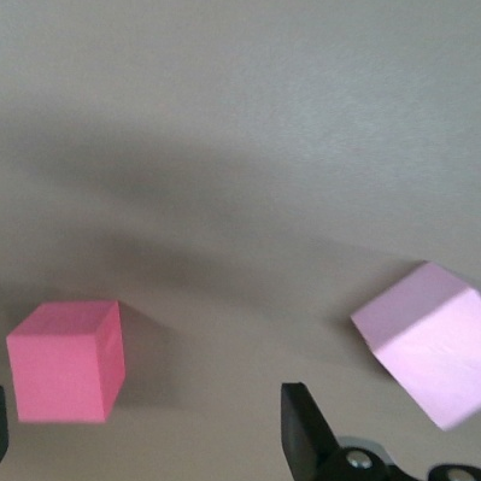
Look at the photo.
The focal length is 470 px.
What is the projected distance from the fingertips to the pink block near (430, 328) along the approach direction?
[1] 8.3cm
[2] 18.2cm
[1]
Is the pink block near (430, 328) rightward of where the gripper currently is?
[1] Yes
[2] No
[1]
